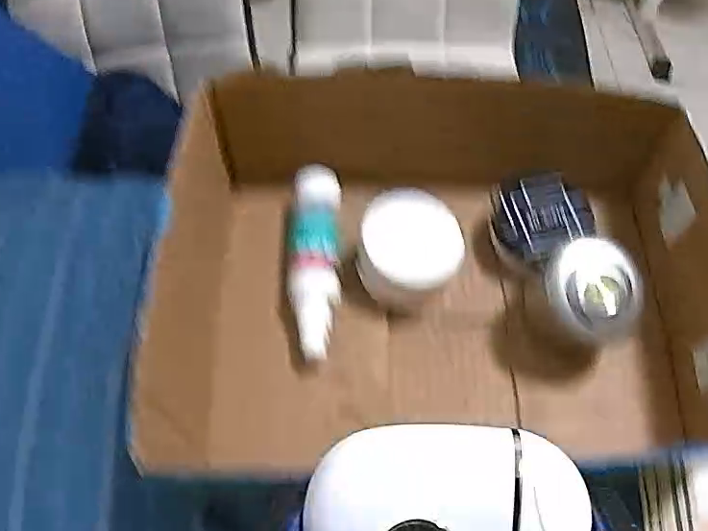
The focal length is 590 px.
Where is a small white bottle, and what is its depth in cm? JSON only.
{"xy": [313, 260], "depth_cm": 36.6}
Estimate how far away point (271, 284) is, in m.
0.390
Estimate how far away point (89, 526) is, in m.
0.309
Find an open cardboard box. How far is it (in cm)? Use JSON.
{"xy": [688, 229], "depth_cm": 37.3}
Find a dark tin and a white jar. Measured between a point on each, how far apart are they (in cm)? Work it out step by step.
Dark tin: at (541, 216), depth ≈ 40.2 cm
White jar: at (410, 253), depth ≈ 37.1 cm
Difference in the image plane ≈ 9.5 cm
Depth difference = 40.2 - 37.1 = 3.1 cm
Total distance = √(difference in the image plane² + depth difference²) = √(9.5² + 3.1²) = 10.0 cm
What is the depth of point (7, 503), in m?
0.301
